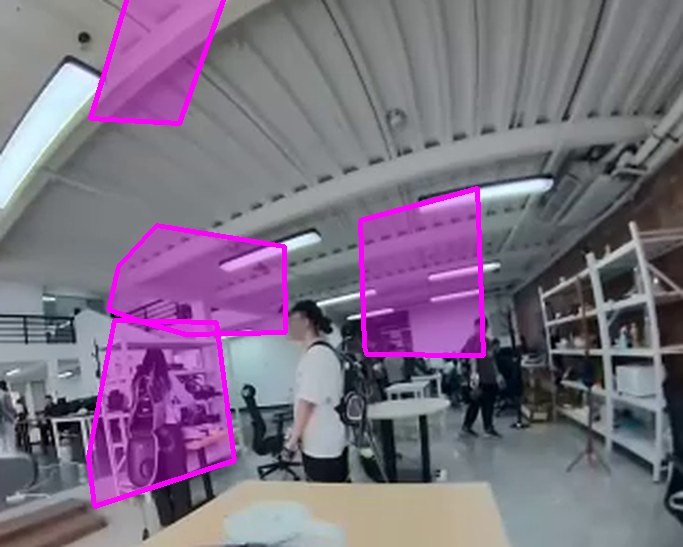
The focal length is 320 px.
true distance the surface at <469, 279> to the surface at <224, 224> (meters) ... 4.11
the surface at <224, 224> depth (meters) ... 3.32
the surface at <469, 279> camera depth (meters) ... 5.64
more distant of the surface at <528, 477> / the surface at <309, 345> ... surface at <528, 477>
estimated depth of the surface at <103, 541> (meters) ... 1.46
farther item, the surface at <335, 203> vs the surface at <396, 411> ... surface at <335, 203>
